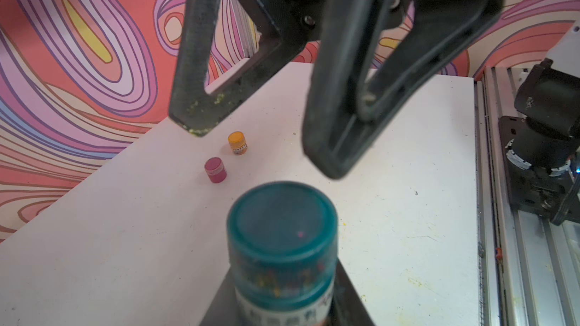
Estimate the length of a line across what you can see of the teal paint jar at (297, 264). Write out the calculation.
True size ≈ 2.9 cm
Edges: (230, 264), (336, 264)
Size in the image = 336 − 230 = 106 px
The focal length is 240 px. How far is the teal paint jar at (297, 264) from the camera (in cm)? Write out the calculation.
Distance from the camera = focal length × true size / size in the image = 240 × 2.9 / 106 = 6.6 cm
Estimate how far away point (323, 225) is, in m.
0.067
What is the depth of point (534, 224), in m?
0.307
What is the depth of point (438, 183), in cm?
37.2
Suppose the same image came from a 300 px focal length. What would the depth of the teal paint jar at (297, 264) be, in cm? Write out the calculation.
Distance from the camera = focal length × true size / size in the image = 300 × 2.9 / 106 = 8.2 cm
